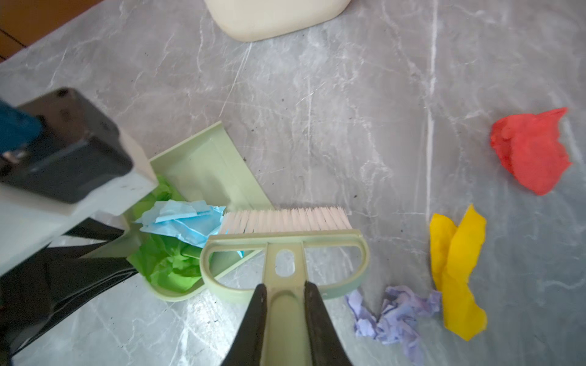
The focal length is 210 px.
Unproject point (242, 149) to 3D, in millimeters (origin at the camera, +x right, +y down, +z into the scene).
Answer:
(-46, -27, 218)

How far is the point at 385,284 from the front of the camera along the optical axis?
17.3 cm

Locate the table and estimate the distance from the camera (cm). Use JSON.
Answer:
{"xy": [316, 95], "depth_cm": 22.6}

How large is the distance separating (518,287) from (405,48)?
232 mm

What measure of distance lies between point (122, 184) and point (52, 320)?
118 millimetres

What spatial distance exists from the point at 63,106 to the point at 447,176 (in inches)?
10.24

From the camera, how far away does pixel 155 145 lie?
231 millimetres

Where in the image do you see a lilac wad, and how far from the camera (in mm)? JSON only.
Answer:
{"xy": [393, 316], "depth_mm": 153}

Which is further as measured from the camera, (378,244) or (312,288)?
(378,244)

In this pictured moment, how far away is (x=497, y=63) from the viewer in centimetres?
21.4

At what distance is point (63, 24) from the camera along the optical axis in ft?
1.022

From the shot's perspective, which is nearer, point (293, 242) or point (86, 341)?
point (293, 242)

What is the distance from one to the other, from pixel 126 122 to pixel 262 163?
0.173m

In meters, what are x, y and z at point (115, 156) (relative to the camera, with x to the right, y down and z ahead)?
(-0.070, -0.008, 0.085)

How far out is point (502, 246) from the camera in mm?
171

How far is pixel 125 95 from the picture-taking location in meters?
0.254

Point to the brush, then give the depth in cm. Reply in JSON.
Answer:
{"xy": [285, 237], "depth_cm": 11.6}

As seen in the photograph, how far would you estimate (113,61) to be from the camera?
0.271 metres

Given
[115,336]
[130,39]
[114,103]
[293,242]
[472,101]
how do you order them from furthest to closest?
[130,39] → [114,103] → [472,101] → [115,336] → [293,242]

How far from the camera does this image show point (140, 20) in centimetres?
28.6
